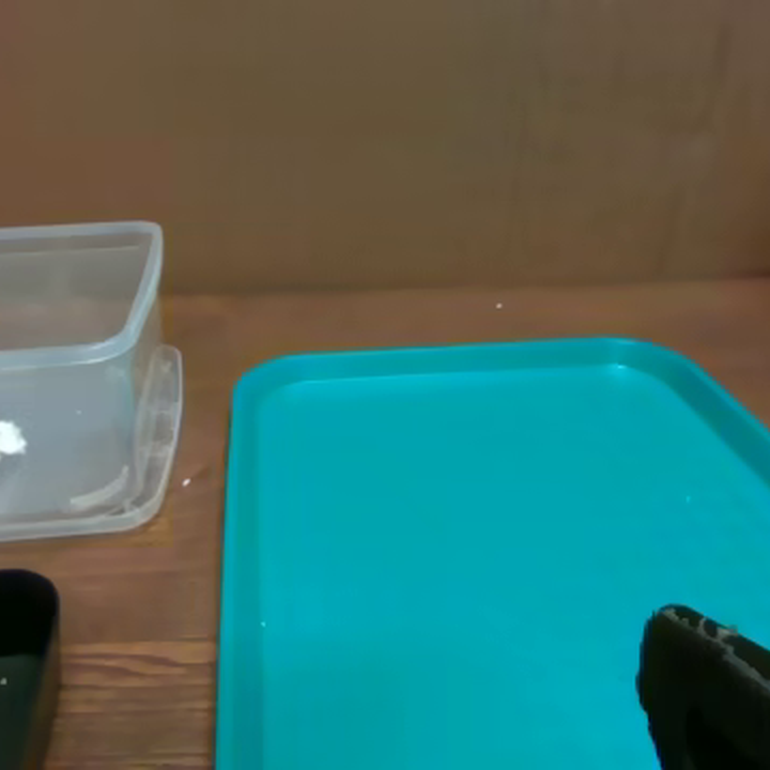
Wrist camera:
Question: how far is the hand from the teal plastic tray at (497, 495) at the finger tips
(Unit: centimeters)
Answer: roughly 29.1 centimeters

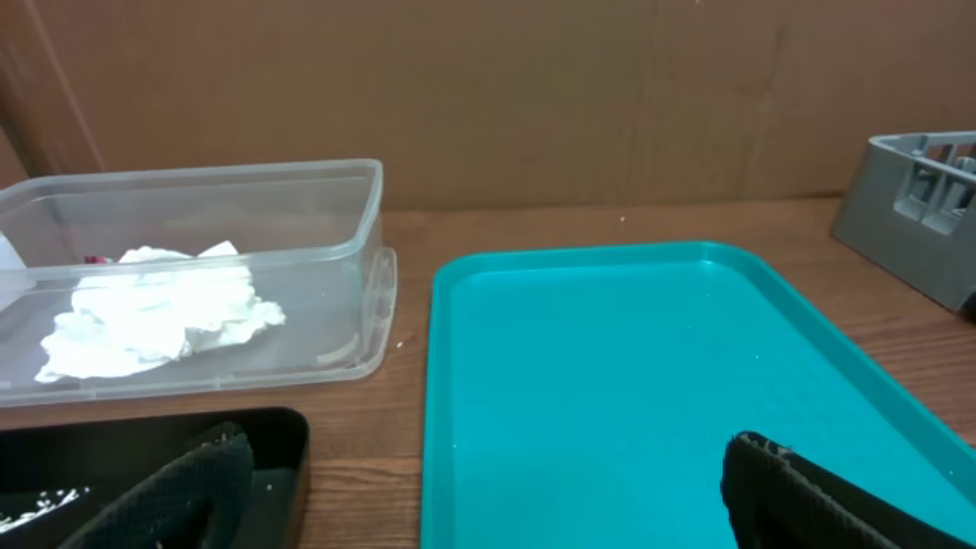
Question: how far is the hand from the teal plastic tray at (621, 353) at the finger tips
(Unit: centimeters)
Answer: roughly 29.2 centimeters

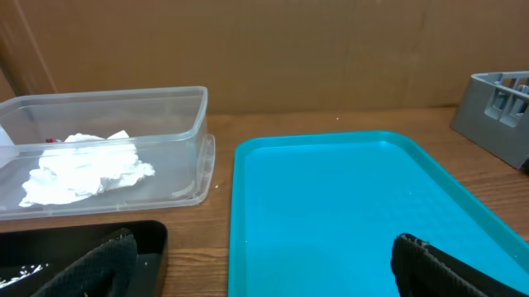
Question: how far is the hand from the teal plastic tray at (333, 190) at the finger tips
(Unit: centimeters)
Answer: roughly 29.2 centimeters

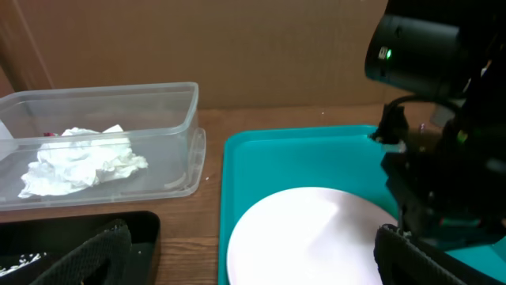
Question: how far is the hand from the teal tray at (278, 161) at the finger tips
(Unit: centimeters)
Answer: roughly 32.4 centimeters

